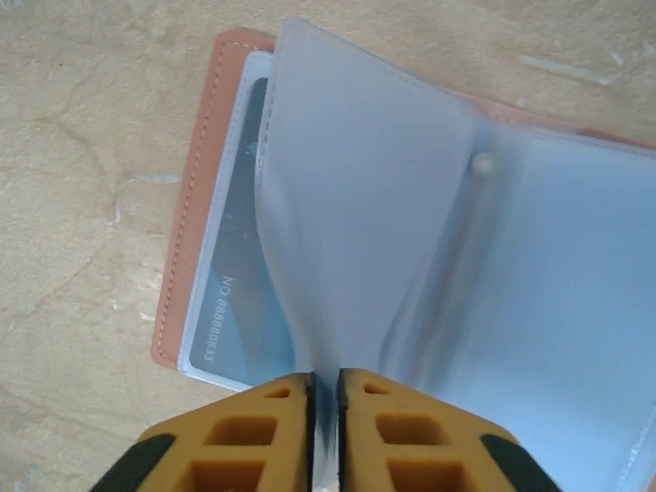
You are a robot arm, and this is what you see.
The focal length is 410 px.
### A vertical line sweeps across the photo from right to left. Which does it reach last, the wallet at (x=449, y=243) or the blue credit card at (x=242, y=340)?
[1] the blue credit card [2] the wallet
[1]

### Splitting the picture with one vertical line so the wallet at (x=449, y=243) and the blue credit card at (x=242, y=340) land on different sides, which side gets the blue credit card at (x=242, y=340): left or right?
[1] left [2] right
[1]

